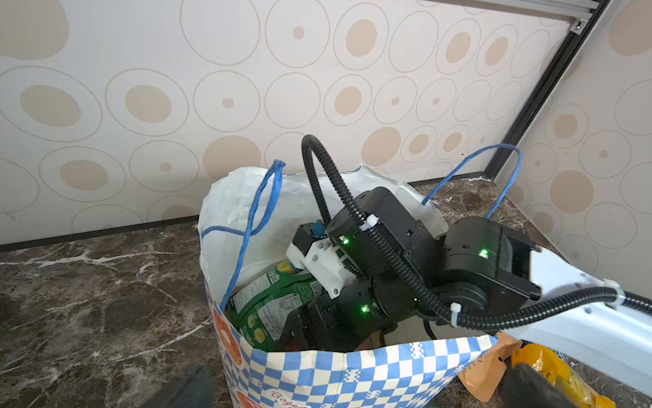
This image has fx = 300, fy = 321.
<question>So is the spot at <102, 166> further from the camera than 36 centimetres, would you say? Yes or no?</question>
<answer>yes</answer>
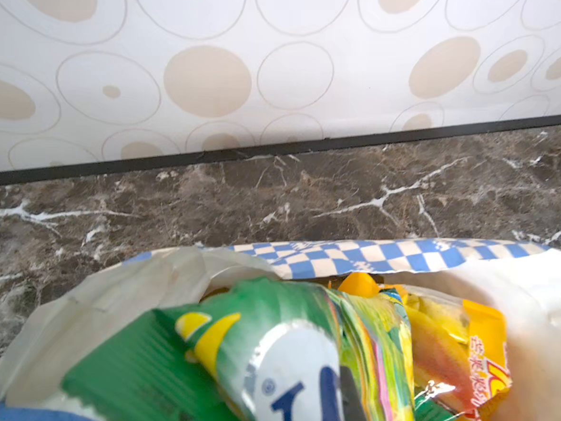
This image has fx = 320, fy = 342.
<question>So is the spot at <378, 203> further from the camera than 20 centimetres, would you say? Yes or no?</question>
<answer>yes</answer>
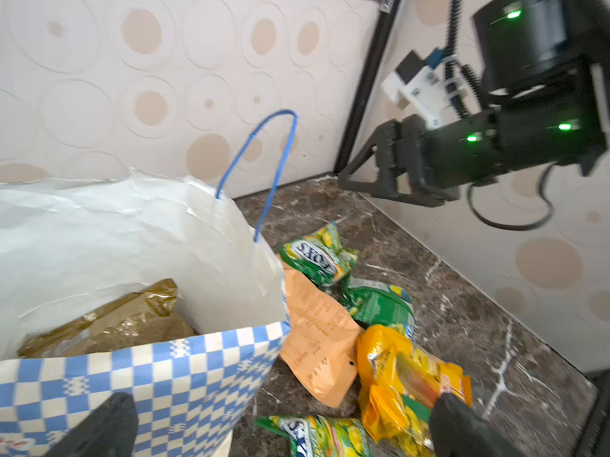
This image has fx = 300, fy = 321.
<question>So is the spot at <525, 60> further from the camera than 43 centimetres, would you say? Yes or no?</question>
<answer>no</answer>
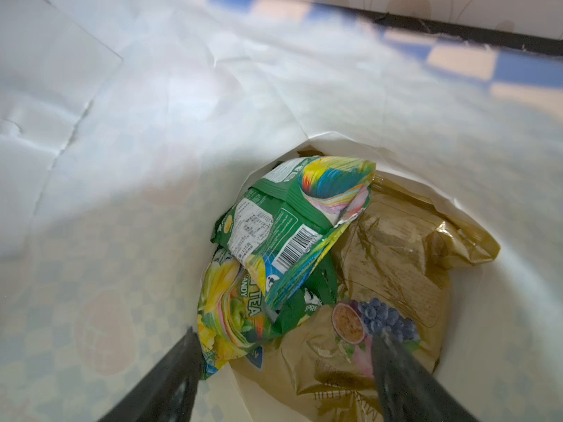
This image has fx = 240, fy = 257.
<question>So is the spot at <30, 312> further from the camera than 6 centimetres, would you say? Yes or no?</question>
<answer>yes</answer>
